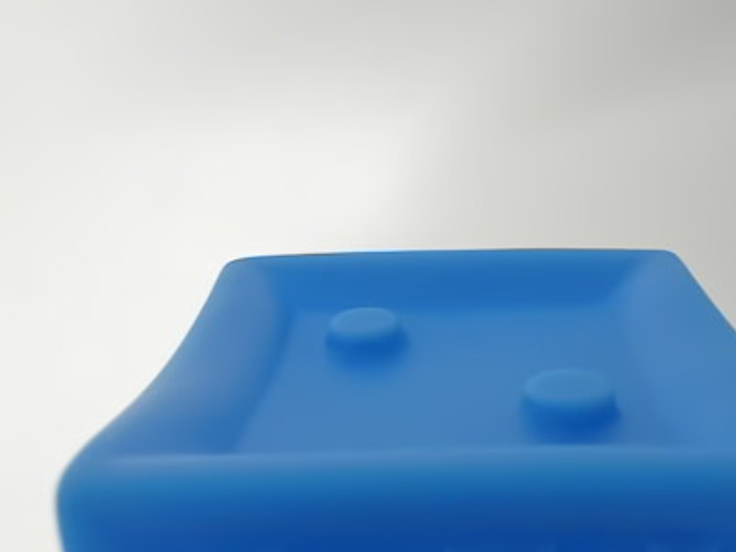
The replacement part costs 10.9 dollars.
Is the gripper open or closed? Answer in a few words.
Can't tell, no gripper visible.

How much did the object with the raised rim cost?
I can't tell its cost from the photo.

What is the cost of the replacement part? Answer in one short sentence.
The replacement part costs 10.9 dollars.

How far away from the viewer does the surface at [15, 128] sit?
About 269 mm

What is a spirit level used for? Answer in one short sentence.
It is used to check whether a surface is level or upright.

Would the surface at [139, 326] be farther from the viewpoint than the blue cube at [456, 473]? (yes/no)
Yes

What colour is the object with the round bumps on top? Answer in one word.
Blue

